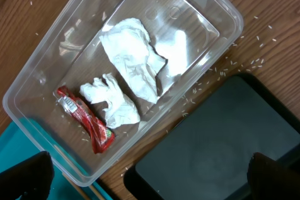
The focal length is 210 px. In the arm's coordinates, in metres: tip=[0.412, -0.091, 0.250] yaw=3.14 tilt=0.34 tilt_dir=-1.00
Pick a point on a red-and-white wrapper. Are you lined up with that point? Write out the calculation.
Red-and-white wrapper: at (85, 117)
Going straight down, the gripper lands at: (174, 97)
Error right in the picture: about -0.162 m
Error up in the picture: about -0.057 m
Picture right, in the arm's axes = (cos(yaw), sin(yaw)) = (cos(3.14), sin(3.14)) = (-1.000, 0.002)
Picture up, in the arm's axes = (-sin(yaw), cos(yaw)) = (-0.002, -1.000)
Move = error right * picture right + error up * picture up = -0.162 * (-1.000, 0.002) + (-0.057) * (-0.002, -1.000) = (0.162, 0.057) m
Target = tip + move = (0.412, -0.091) + (0.162, 0.057) = (0.574, -0.034) m
Length of the move = sqrt(0.162^2 + 0.057^2) = 0.172 m
Lined up (within 0.02 m)? 0.172 >= 0.02, so no
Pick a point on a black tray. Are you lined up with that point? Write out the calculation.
Black tray: at (234, 145)
Going straight down, the gripper lands at: (174, 97)
Error right in the picture: about 0.092 m
Error up in the picture: about -0.093 m
Picture right, in the arm's axes = (cos(yaw), sin(yaw)) = (cos(3.14), sin(3.14)) = (-1.000, 0.002)
Picture up, in the arm's axes = (-sin(yaw), cos(yaw)) = (-0.002, -1.000)
Move = error right * picture right + error up * picture up = 0.092 * (-1.000, 0.002) + (-0.093) * (-0.002, -1.000) = (-0.092, 0.093) m
Target = tip + move = (0.412, -0.091) + (-0.092, 0.093) = (0.320, 0.002) m
Length of the move = sqrt((-0.092)^2 + 0.093^2) = 0.131 m
Lined up (within 0.02 m)? 0.131 >= 0.02, so no
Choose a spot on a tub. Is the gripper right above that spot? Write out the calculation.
Tub: at (38, 83)
Going straight down, the gripper lands at: (174, 97)
Error right in the picture: about -0.231 m
Error up in the picture: about 0.006 m
Picture right, in the arm's axes = (cos(yaw), sin(yaw)) = (cos(3.14), sin(3.14)) = (-1.000, 0.002)
Picture up, in the arm's axes = (-sin(yaw), cos(yaw)) = (-0.002, -1.000)
Move = error right * picture right + error up * picture up = -0.231 * (-1.000, 0.002) + 0.006 * (-0.002, -1.000) = (0.231, -0.006) m
Target = tip + move = (0.412, -0.091) + (0.231, -0.006) = (0.643, -0.097) m
Length of the move = sqrt(0.231^2 + (-0.006)^2) = 0.231 m
Lined up (within 0.02 m)? 0.231 >= 0.02, so no
